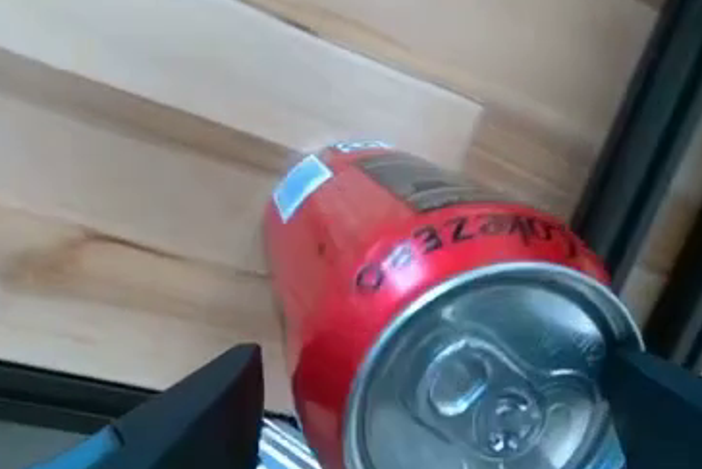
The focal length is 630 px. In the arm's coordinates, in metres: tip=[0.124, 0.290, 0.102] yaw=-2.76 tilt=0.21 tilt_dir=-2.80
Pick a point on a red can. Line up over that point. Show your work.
Red can: pixel (438, 369)
Where the gripper would land: (452, 371)
Gap right in the picture ≈ -0.005 m
Gap up in the picture ≈ 0.006 m
Picture right, in the arm's axes = (cos(yaw), sin(yaw)) = (cos(-2.76), sin(-2.76)) = (-0.928, -0.372)
Picture up, in the arm's axes = (-sin(yaw), cos(yaw)) = (0.372, -0.928)
Move = gap right × picture right + gap up × picture up = -0.005 × (-0.928, -0.372) + 0.006 × (0.372, -0.928) = (0.007, -0.004) m
New position = tip + move = (0.124, 0.290) + (0.007, -0.004) = (0.131, 0.286) m
Length of the move = √(0.007² + (-0.004)²) = 0.008 m
Already lined up (within 0.02 m)? 0.008 < 0.02, so yes
